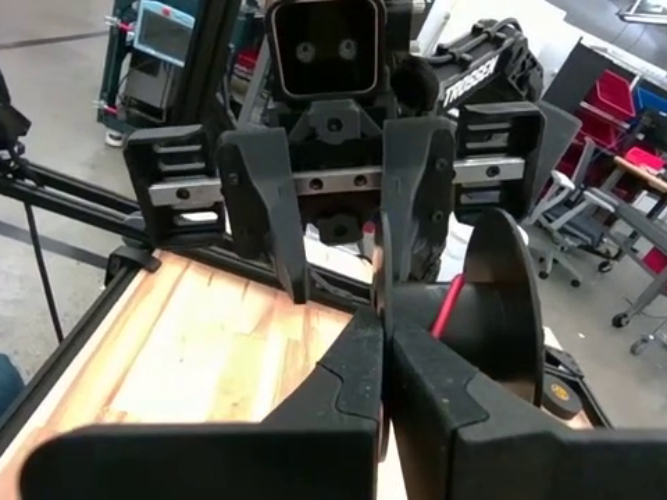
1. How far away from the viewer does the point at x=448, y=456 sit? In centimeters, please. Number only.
6.1
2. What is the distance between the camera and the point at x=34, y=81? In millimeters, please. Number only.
2657
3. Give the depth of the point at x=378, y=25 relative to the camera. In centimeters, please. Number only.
18.4
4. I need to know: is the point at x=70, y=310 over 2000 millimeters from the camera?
No.
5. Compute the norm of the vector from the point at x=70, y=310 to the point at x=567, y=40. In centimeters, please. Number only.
475.1
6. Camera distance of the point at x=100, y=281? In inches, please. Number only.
63.0
